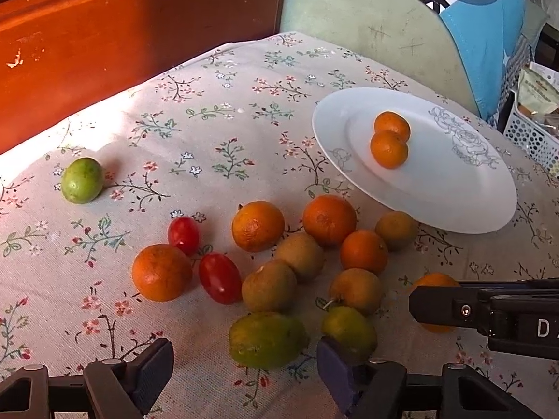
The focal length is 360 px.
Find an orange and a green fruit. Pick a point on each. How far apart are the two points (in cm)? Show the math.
Orange: pixel (162, 271), depth ≈ 17.6 cm
Green fruit: pixel (266, 341), depth ≈ 16.0 cm
Offset in the image plane ≈ 5.9 cm
Depth offset = 17.6 - 16.0 = 1.6 cm
Straight-line distance = √(offset in the image plane² + depth offset²) = √(5.9² + 1.6²) = 6.1 cm
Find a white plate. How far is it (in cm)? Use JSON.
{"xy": [454, 181], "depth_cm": 27.6}
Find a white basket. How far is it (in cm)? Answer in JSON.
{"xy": [530, 136], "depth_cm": 90.7}
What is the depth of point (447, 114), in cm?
33.1
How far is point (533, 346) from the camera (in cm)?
8.7
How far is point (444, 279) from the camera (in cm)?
17.6
